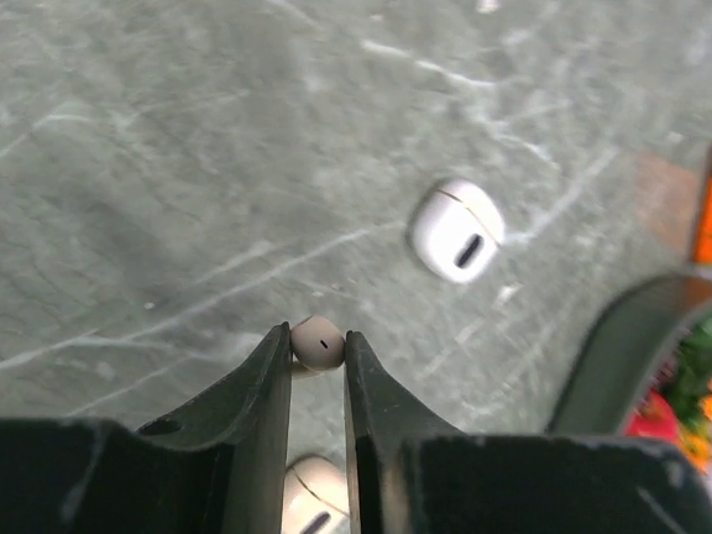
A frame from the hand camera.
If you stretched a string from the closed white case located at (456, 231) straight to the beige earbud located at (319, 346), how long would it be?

As the crow flies, the closed white case located at (456, 231) to the beige earbud located at (319, 346) is 4.9 inches.

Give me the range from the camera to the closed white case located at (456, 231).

Measured from the camera, the closed white case located at (456, 231) is 9.0 inches away.

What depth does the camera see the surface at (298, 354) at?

The range from the camera to the surface at (298, 354) is 4.6 inches.

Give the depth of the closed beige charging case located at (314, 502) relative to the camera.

The camera sees the closed beige charging case located at (314, 502) at a depth of 1.2 inches.

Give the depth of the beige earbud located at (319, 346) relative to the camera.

Looking through the camera, the beige earbud located at (319, 346) is about 4.9 inches away.

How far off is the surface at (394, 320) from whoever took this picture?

The picture puts the surface at (394, 320) at a depth of 10.4 inches.

